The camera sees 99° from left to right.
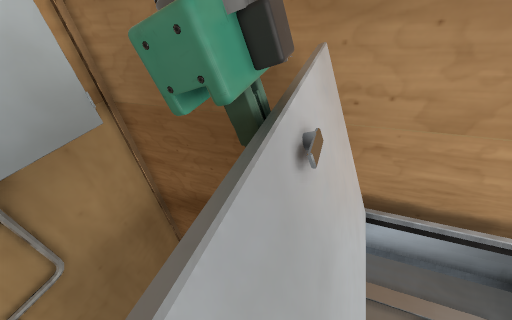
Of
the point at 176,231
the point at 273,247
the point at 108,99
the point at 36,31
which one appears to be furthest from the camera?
the point at 176,231

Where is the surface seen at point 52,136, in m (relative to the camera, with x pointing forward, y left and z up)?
(0.440, 0.408, 0.047)

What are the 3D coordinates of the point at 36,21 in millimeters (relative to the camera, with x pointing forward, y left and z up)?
(391, 391, 247)

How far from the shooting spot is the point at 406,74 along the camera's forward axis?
0.372m

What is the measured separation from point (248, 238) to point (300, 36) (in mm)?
401

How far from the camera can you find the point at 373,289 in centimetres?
47.7

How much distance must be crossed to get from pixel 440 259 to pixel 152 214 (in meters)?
0.966

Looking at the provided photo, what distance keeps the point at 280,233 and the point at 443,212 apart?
1.868 feet

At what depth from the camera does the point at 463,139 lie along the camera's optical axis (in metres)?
0.400

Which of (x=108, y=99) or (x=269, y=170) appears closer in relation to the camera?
(x=269, y=170)

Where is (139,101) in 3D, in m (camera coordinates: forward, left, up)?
(0.646, 0.342, 0.172)

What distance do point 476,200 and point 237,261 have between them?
23.58 inches

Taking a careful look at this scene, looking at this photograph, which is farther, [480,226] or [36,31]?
[480,226]

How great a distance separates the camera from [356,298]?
29.1 cm

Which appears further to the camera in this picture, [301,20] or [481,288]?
[481,288]

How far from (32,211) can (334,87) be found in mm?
751

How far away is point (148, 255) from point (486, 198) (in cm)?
111.4

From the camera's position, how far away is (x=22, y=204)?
0.530 m

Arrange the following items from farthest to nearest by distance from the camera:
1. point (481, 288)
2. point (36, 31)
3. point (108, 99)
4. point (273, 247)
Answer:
point (108, 99) → point (481, 288) → point (36, 31) → point (273, 247)

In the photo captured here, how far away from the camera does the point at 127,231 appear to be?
82.8 cm

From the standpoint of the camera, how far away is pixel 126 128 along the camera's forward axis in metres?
0.741

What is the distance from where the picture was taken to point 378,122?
0.436 m

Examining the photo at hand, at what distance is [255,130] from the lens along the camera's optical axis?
17.5 cm
